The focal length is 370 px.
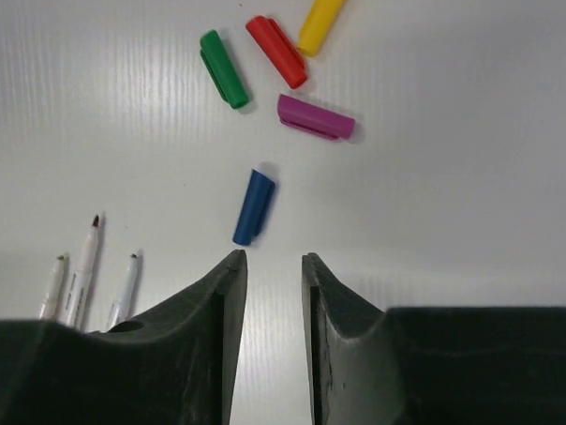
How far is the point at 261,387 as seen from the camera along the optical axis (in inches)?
8.53

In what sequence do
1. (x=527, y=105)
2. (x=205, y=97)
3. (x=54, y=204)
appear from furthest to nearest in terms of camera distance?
(x=54, y=204) → (x=205, y=97) → (x=527, y=105)

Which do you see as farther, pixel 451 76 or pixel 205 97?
pixel 205 97

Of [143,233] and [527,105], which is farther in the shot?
[143,233]

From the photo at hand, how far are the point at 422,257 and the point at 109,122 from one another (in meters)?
0.20

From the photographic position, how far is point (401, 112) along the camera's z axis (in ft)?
0.62

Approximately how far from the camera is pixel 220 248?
8.45 inches

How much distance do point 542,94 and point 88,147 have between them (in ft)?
0.82

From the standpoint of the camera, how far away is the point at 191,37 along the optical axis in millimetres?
209

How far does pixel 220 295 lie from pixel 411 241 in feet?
0.42

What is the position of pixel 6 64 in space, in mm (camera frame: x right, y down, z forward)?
(-174, -93, 232)

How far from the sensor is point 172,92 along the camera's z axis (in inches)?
8.38

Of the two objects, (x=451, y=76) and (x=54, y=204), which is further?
(x=54, y=204)

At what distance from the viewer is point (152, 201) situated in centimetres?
22.0

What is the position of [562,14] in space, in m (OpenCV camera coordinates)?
(0.134, -0.095, 0.174)

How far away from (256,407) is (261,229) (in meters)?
0.11

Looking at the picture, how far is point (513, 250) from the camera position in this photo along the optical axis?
18.5 cm

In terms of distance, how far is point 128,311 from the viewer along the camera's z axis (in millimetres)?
229

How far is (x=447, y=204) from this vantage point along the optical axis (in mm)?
190

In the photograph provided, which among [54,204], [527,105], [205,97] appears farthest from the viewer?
[54,204]

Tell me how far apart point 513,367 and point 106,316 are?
9.62 inches

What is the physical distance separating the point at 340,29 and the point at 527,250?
14.9 cm

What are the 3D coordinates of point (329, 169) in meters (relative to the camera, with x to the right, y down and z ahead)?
(0.025, -0.023, 0.200)
